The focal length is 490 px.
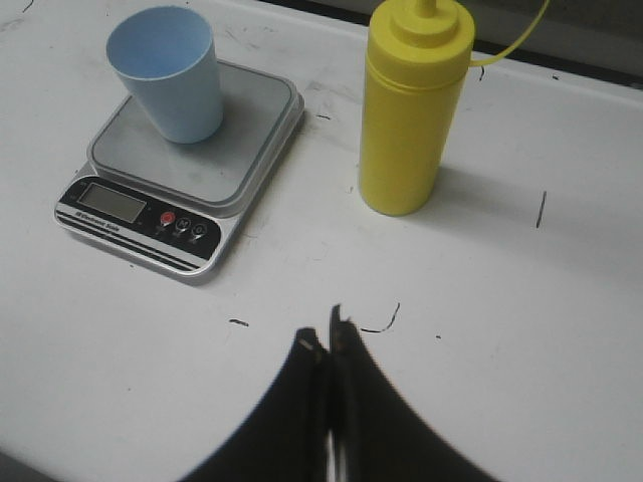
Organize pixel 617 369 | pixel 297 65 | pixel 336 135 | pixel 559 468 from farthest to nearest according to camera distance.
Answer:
pixel 297 65 > pixel 336 135 > pixel 617 369 > pixel 559 468

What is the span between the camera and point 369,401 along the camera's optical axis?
0.080m

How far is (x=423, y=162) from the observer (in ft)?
1.151

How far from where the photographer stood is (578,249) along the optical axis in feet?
1.298

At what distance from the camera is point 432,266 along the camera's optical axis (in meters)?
0.392

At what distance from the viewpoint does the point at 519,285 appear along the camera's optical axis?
382 millimetres

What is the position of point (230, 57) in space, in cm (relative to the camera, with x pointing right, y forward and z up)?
(-9.1, 51.4, 17.8)

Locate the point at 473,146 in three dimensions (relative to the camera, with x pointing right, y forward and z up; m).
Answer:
(0.141, 0.450, 0.075)

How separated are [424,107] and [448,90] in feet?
0.055

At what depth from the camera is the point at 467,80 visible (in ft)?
1.606

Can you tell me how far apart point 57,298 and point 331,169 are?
245 millimetres

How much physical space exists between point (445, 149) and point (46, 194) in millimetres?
356

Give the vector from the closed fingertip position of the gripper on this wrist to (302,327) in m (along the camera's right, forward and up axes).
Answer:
(-0.015, 0.253, -0.042)

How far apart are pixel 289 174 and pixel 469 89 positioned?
0.651ft

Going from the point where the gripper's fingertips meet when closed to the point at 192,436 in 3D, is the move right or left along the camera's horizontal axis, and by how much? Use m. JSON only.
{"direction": "left", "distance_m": 0.088}

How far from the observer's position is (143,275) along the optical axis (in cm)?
39.4

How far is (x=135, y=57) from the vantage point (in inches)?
14.40

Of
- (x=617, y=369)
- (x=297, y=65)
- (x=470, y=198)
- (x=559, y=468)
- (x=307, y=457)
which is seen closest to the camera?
(x=307, y=457)

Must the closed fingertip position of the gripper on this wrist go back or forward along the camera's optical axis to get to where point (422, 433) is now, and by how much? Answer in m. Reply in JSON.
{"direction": "back", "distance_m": 0.045}

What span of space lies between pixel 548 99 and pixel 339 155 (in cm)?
20.9

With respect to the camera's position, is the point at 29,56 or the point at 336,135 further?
the point at 29,56

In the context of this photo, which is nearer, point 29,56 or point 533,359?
point 533,359

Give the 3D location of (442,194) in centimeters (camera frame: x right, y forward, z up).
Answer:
(10.7, 42.5, 3.0)

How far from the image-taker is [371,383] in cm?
8.6

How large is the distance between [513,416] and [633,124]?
29.8 cm

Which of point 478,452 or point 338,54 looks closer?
point 478,452

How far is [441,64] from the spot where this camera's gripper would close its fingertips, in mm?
211
